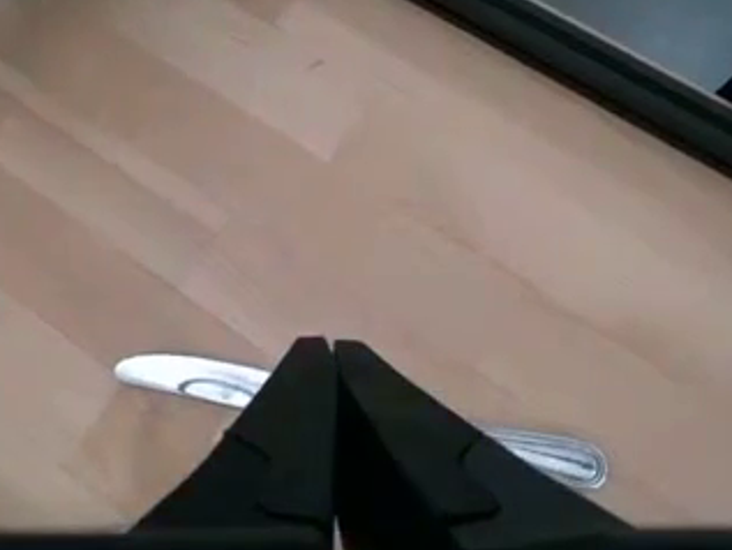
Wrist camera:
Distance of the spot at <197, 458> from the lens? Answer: 13.0 in
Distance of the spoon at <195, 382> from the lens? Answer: 13.3 in
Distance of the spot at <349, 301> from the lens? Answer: 13.9 in
